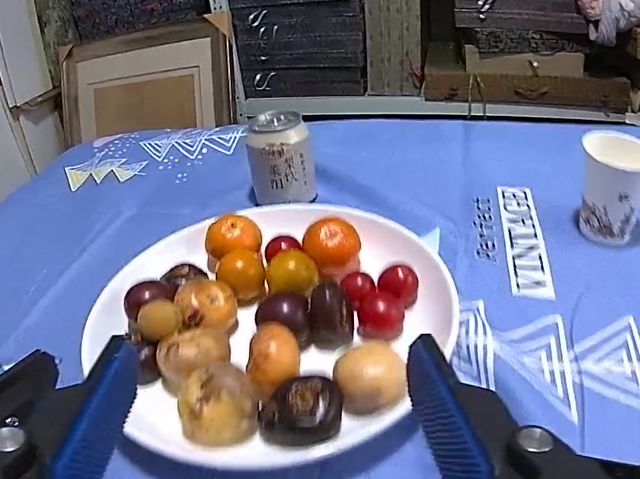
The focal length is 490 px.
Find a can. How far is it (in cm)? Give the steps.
Location: (277, 140)
Edges: (249, 163), (311, 153)
Apparent size = sqrt((311 - 249)**2 + (163 - 153)**2) = 63 px
Physical size ~ 6.3 cm
Distance from the camera = focal length * physical size / apparent size = 490 * 6.3 / 63 = 49.0 cm
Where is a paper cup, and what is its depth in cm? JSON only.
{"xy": [619, 162], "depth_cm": 33.0}
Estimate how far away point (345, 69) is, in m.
1.405
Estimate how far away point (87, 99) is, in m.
1.559
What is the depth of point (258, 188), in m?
0.500
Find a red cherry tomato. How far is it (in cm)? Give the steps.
Location: (378, 312)
Edges: (357, 311), (404, 318)
Apparent size = sqrt((404 - 357)**2 + (318 - 311)**2) = 48 px
Physical size ~ 3.2 cm
Distance from the camera = focal length * physical size / apparent size = 490 * 3.2 / 48 = 32.7 cm
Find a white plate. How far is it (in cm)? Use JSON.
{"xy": [387, 244], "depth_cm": 38.2}
